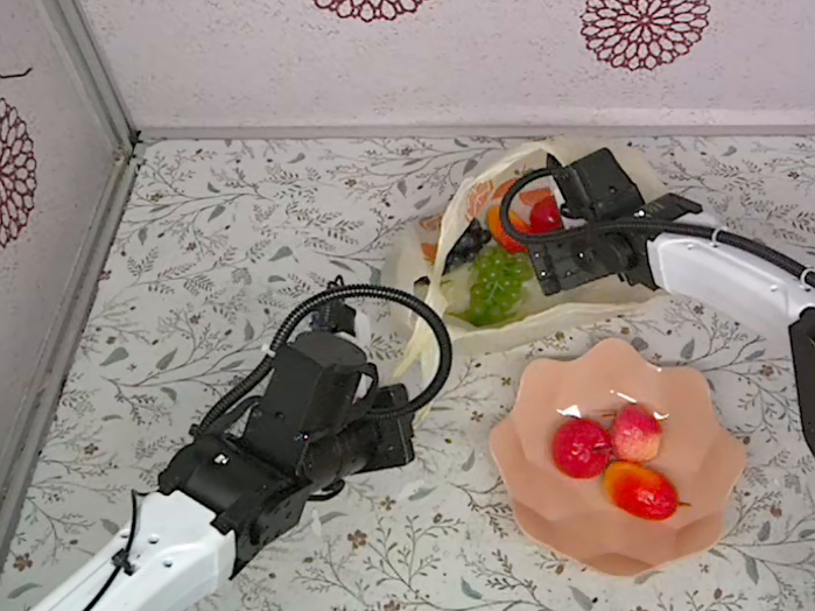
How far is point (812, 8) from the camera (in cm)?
113.6
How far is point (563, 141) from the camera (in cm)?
90.2
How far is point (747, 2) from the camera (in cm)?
112.7
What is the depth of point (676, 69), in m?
1.212
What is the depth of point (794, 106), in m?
1.270
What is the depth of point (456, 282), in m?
1.061
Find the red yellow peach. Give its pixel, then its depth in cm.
(639, 434), 88.5 cm
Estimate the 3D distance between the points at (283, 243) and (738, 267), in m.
0.647
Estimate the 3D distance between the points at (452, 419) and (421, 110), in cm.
48.0
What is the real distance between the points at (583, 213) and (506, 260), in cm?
27.7
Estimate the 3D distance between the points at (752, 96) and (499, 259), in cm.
47.2
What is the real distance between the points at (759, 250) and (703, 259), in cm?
4.3
